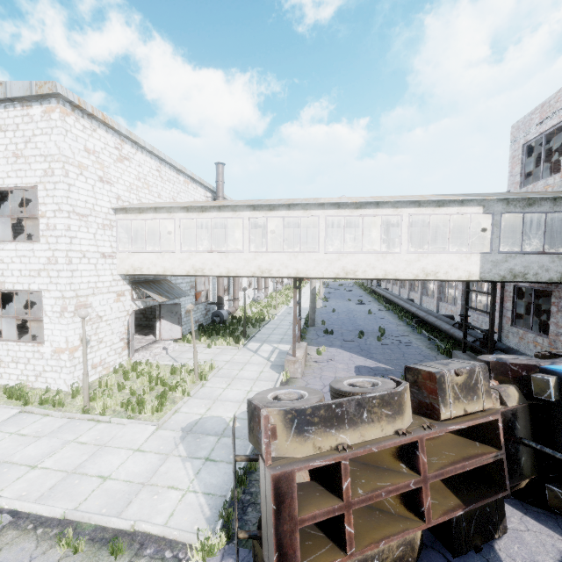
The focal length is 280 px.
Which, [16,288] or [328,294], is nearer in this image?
[16,288]

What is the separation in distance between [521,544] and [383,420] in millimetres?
3681

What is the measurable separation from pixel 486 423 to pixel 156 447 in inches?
313

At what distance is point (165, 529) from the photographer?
5.18 m

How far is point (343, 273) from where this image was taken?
11.5m

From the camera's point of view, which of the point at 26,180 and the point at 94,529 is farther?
the point at 26,180

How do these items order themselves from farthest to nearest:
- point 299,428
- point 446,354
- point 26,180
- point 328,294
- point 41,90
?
point 328,294 > point 446,354 > point 26,180 > point 41,90 > point 299,428

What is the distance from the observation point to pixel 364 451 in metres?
4.24

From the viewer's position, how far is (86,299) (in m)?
11.6

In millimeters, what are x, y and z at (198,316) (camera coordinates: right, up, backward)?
(-6332, -2743, -21672)

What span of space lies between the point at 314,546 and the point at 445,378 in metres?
3.48

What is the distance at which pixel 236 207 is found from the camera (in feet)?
39.5

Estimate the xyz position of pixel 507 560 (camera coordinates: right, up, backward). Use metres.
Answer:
(3.91, -4.82, -4.84)

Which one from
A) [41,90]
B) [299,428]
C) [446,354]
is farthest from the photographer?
[446,354]

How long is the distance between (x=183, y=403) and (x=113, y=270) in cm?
711

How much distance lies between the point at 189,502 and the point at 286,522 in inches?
131

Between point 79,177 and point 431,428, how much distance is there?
14.0 metres

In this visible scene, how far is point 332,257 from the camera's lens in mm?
11508

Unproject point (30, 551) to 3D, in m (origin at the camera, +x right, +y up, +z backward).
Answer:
(-4.39, -4.73, -4.92)

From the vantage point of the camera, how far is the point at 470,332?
53.4ft

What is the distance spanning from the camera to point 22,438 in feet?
26.3

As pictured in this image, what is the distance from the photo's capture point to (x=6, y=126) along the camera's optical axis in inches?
421

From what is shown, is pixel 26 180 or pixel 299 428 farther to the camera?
pixel 26 180
